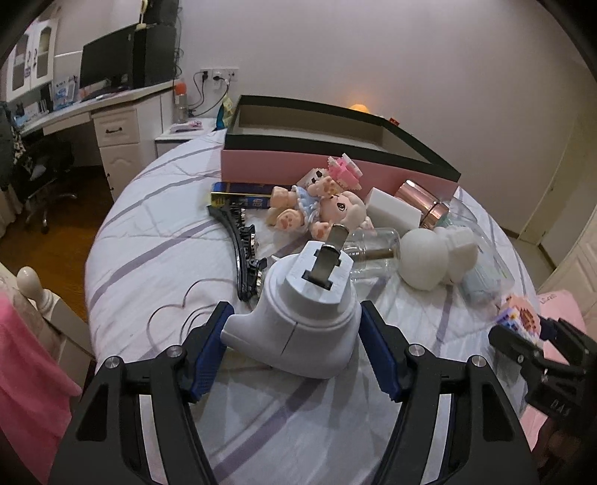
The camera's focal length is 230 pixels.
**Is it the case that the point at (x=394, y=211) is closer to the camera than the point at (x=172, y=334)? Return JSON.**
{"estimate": false}

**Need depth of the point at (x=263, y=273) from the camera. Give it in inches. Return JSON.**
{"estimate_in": 5.4}

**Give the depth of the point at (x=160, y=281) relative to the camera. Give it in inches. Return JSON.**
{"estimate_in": 4.9}

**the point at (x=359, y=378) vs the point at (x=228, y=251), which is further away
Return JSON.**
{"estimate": "point at (x=228, y=251)"}

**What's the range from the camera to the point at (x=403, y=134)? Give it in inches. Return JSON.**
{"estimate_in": 12.9}

